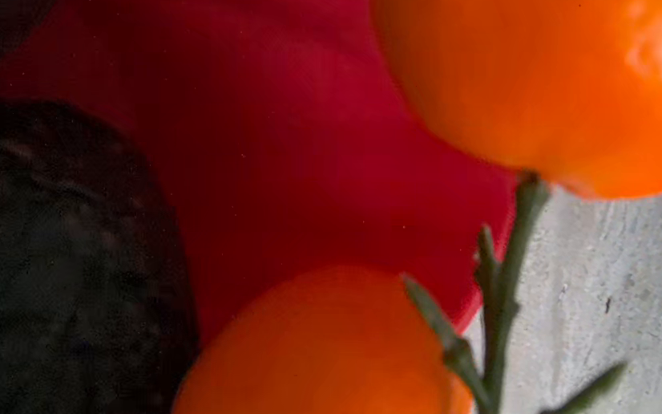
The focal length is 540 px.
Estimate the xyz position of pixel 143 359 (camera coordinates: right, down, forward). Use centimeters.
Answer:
(-2.2, 1.8, 7.0)

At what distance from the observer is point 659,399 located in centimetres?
21.2

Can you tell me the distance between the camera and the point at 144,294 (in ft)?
0.233

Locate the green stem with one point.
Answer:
(496,312)

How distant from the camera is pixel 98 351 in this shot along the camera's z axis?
0.218ft

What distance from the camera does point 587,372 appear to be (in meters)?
0.188

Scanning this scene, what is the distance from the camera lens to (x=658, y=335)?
0.205m

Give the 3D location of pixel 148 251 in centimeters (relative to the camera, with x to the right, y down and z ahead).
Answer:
(-2.2, 0.6, 7.4)

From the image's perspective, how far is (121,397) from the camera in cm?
6.8

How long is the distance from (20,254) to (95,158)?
16 millimetres

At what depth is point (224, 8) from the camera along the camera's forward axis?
10.7 cm

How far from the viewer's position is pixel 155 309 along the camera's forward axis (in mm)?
72
